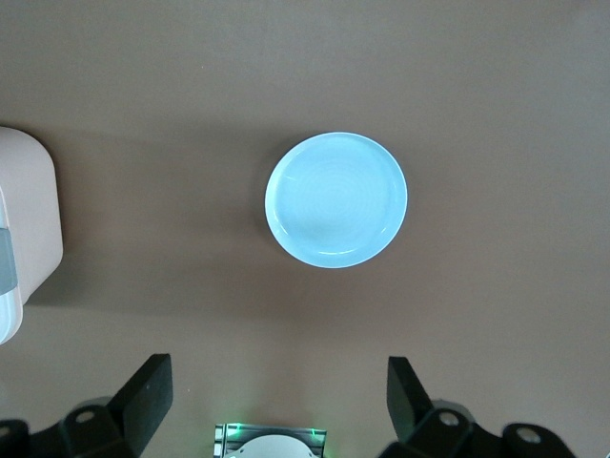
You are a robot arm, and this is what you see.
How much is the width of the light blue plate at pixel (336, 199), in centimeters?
18.5 centimeters.
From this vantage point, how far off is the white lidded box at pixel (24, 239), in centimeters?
38.7 centimeters.
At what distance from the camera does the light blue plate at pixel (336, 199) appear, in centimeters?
49.1 centimeters.
